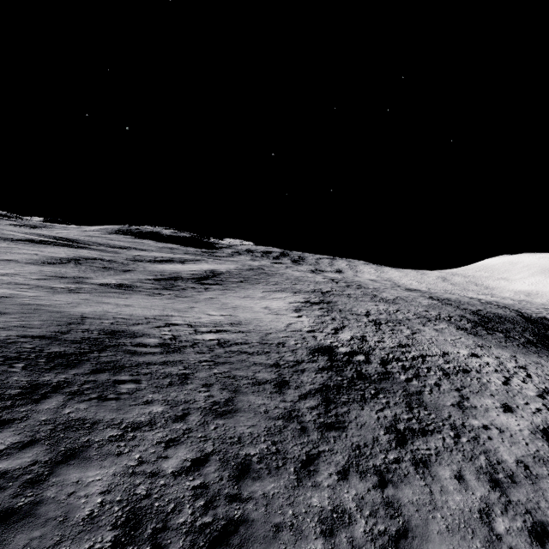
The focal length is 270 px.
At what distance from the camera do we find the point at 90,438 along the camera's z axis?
23.3 feet

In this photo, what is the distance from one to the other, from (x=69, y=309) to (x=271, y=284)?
32.7 meters

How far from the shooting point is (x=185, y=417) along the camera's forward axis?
29.1ft

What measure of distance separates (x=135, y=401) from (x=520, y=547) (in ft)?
36.7

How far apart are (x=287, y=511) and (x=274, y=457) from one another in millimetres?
1647

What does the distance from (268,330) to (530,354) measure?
26566mm

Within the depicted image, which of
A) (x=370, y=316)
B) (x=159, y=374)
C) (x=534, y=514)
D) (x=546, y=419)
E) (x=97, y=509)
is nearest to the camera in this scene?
(x=97, y=509)

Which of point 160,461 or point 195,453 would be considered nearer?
point 160,461

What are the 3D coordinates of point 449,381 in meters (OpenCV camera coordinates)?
(10.73, 6.54, 16.80)

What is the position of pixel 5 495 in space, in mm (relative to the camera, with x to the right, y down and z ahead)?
(-5120, 4206, 5227)

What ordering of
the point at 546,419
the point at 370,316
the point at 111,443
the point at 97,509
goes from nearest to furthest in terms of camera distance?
the point at 97,509, the point at 111,443, the point at 546,419, the point at 370,316

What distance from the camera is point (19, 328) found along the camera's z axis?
1239cm

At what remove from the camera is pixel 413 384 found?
15.6m

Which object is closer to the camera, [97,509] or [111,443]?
[97,509]

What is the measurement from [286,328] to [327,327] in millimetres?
4505

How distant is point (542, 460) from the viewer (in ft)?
34.1

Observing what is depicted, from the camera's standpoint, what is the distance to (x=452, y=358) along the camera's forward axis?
830 inches

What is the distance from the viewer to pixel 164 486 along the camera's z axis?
20.4ft

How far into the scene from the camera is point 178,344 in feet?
48.7

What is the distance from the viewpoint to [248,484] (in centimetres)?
688

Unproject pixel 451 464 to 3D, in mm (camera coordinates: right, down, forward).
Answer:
(6070, 6511, 9406)

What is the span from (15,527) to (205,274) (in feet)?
141

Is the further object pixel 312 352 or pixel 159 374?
pixel 312 352
